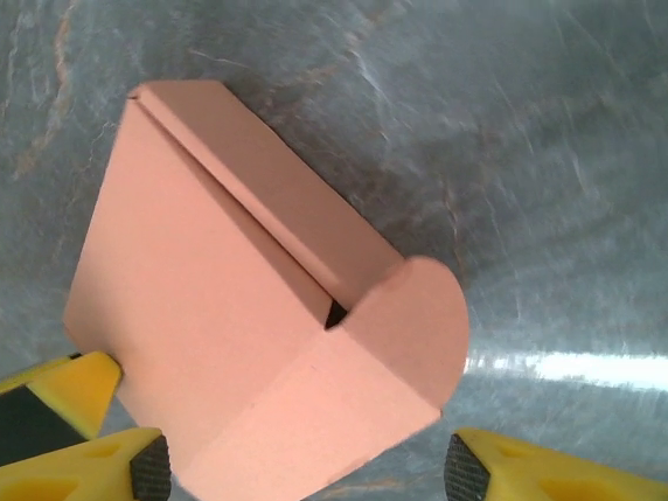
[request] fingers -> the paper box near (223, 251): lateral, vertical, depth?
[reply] 27mm left, 15mm up and 67mm forward
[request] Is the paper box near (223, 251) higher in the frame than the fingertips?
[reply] yes
